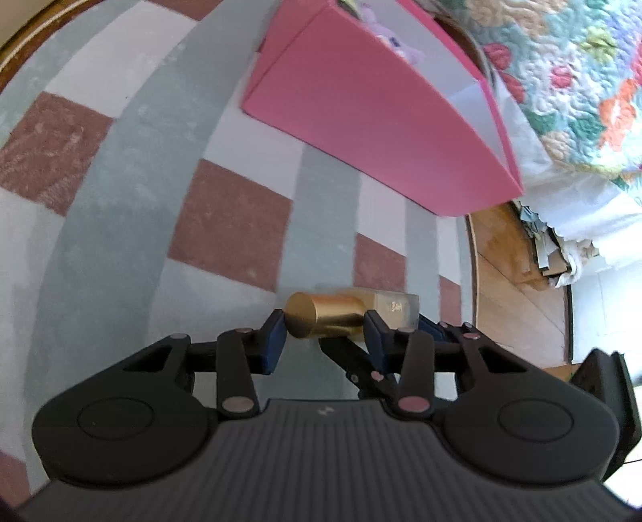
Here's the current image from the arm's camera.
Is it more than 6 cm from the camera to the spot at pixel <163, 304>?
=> Yes.
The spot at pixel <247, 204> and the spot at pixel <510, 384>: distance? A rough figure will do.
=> Approx. 16 cm.
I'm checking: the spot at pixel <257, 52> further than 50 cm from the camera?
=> No.
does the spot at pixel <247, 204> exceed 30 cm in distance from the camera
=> No.
